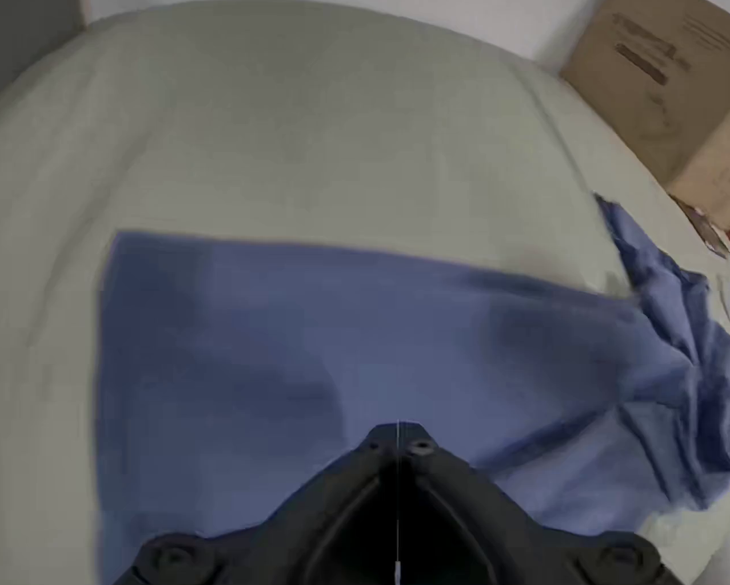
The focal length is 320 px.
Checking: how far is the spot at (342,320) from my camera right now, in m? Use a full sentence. From where the picture was taken, the spot at (342,320) is about 0.180 m away.
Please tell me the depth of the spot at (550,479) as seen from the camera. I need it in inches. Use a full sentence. The z-distance from the camera to the spot at (550,479) is 5.9 in.
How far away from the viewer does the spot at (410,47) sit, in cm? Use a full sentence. From the lens, the spot at (410,47) is about 49.1 cm away.
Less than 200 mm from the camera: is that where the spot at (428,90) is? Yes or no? no
